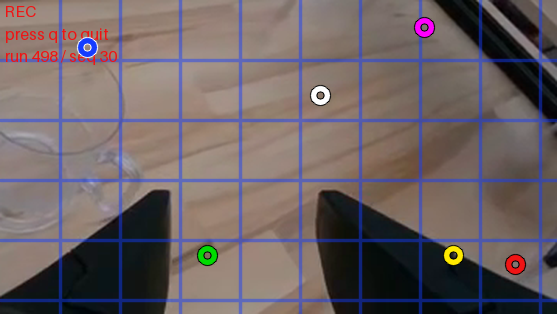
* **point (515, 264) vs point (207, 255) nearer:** Point (207, 255).
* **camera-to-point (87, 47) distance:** 35.9 centimetres.
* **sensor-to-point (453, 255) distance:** 7.9 centimetres.
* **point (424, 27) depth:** 70.5 centimetres.
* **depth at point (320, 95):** 48.5 centimetres.
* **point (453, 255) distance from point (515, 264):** 46.9 centimetres.
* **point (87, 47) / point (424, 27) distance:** 49.1 centimetres.
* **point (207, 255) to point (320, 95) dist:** 22.1 centimetres.
